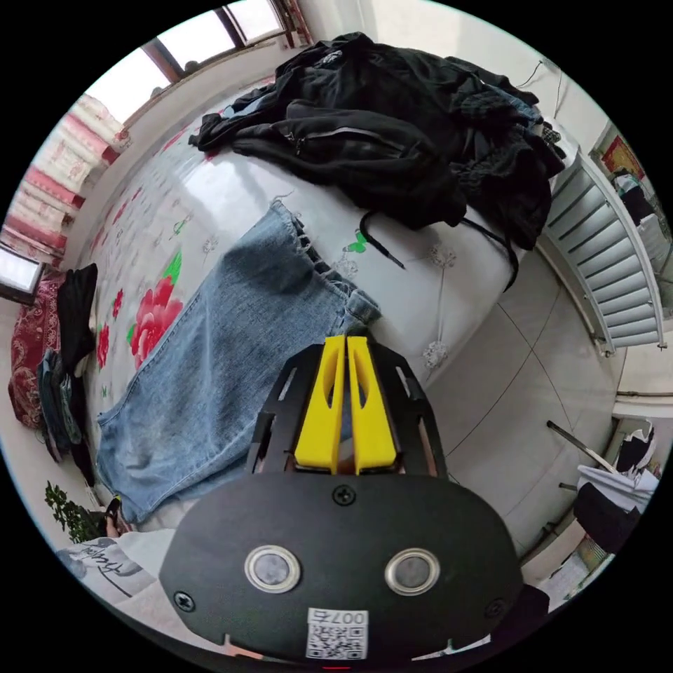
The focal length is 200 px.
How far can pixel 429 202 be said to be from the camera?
14.1 cm

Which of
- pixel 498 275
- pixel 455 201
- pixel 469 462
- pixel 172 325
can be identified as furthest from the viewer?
pixel 469 462

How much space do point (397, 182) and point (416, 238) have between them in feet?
0.293

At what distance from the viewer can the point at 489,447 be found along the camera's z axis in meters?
0.890

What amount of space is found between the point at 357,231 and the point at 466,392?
3.575ft

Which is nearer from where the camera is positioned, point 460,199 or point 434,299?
point 460,199

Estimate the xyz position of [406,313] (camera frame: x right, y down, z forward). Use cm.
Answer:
(7.8, -3.4, 21.3)

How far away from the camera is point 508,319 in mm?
917

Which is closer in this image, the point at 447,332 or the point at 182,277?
the point at 447,332

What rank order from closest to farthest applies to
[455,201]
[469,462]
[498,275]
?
[455,201], [498,275], [469,462]

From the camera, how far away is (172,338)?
0.258 m

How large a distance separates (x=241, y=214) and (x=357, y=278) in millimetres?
248

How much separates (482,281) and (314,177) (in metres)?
0.290

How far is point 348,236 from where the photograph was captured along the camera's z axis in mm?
237

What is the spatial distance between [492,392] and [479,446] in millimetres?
342

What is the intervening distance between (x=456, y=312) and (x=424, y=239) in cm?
10.2

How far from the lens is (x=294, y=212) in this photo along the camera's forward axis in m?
0.258

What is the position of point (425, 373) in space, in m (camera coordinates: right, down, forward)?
(0.102, 0.035, 0.215)

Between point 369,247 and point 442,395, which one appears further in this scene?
point 442,395

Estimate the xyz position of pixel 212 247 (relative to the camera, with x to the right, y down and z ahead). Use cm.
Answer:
(-21.8, -16.7, 27.7)

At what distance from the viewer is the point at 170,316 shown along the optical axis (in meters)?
0.278

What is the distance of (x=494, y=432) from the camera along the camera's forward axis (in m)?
0.894

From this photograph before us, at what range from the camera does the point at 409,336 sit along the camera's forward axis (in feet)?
0.695
